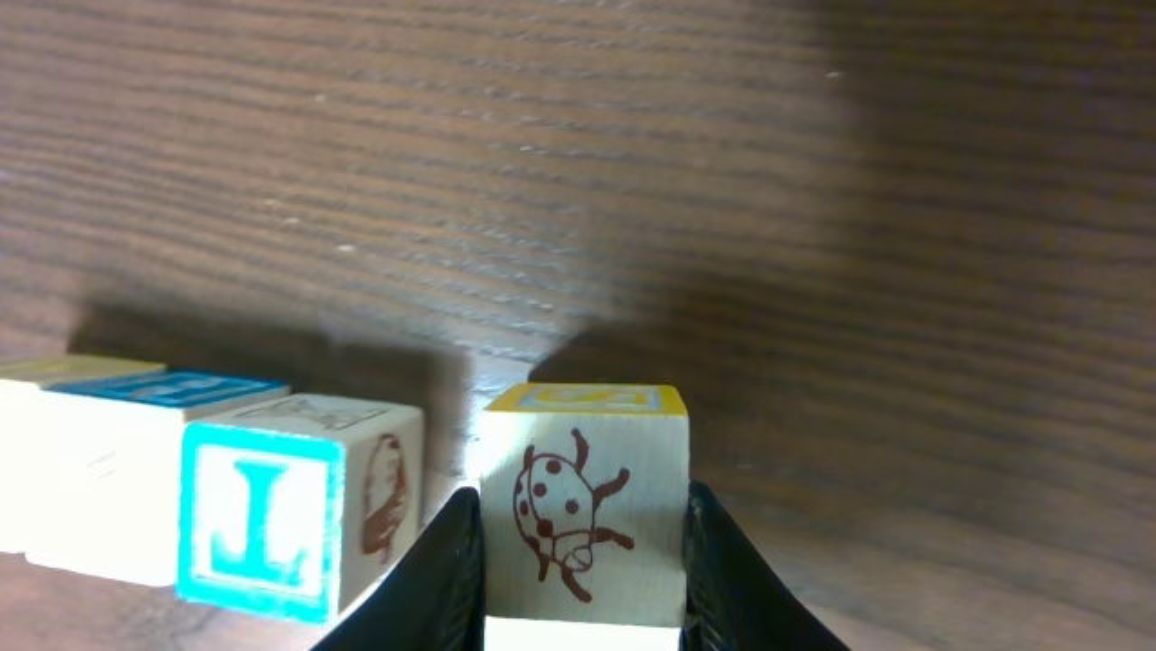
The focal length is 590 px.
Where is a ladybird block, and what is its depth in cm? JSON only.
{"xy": [587, 472], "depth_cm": 8.4}
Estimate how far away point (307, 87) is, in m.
0.122
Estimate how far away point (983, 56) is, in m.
0.100
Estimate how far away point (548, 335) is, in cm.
11.4
